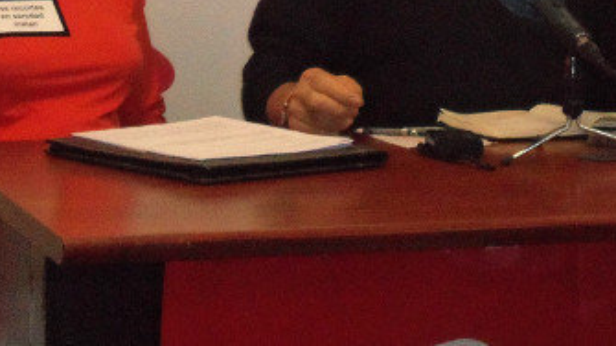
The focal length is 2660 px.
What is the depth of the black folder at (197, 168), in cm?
276.1
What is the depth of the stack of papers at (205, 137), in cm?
284.3
